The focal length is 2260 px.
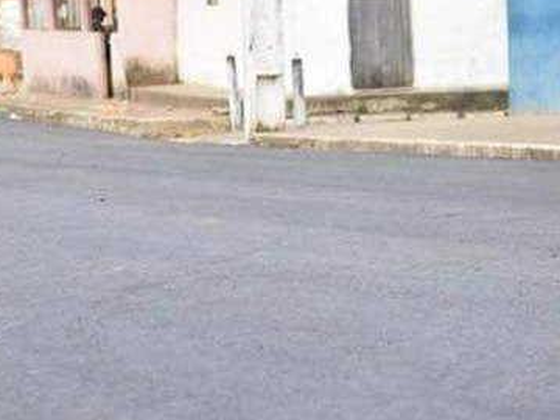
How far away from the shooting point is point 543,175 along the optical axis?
17.4m

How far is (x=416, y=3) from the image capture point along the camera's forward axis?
29720 mm

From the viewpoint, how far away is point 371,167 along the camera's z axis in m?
19.3

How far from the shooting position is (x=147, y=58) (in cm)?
3683

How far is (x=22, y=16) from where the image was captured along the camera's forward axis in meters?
45.3

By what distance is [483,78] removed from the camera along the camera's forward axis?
97.0 feet

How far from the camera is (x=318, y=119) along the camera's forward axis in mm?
28524

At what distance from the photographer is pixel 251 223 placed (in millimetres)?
13826
